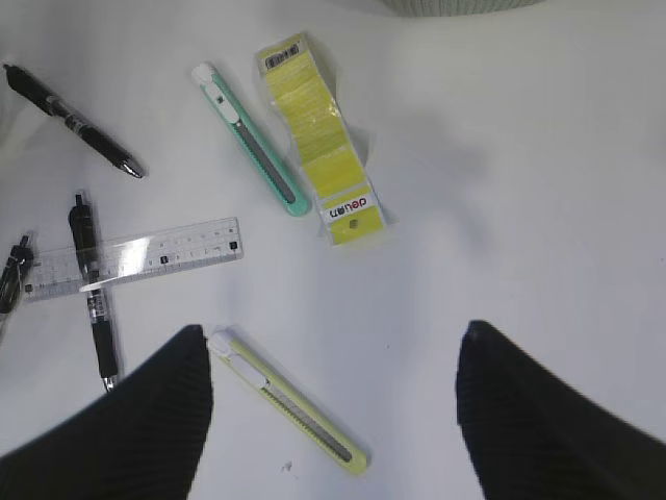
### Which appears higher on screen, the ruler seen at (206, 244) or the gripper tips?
the ruler seen at (206, 244)

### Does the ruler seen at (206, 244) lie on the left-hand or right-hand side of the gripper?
left

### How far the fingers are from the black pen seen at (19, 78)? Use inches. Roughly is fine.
about 15 inches

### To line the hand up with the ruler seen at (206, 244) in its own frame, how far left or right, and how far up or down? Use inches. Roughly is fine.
left by 3 inches; down by 3 inches

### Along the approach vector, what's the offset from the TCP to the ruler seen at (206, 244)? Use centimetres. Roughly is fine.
about 22 centimetres

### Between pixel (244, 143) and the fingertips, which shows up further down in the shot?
the fingertips

